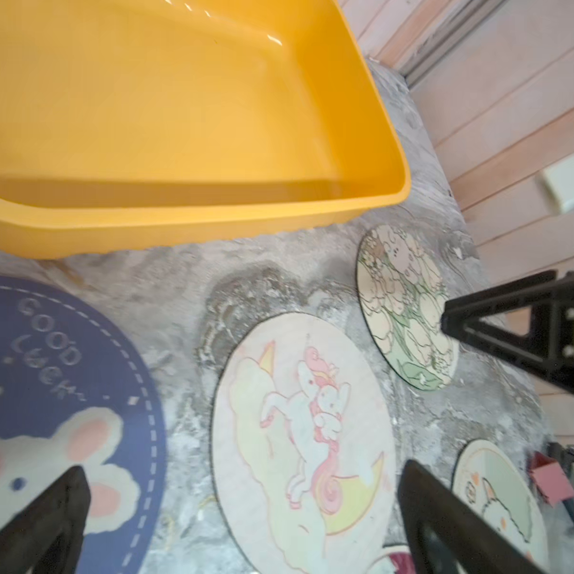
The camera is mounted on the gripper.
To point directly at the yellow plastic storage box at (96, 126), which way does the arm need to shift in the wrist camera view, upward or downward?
That's a move up.
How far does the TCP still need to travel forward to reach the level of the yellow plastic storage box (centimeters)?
18.1 cm along the approach axis.
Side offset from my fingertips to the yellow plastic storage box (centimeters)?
Close to 10.0 cm to the left.
